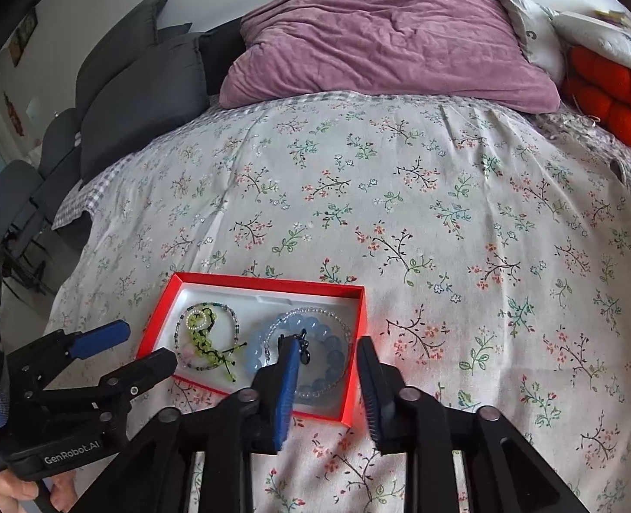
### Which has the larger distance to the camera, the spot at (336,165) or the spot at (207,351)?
spot at (336,165)

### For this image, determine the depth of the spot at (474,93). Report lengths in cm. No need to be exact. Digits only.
41

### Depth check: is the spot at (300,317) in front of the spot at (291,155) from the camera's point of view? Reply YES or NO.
YES.

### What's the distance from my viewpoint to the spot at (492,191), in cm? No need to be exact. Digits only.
27

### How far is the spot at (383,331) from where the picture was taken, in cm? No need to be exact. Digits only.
21

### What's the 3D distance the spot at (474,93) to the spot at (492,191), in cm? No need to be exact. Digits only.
32

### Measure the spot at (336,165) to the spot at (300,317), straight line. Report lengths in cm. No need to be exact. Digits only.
22

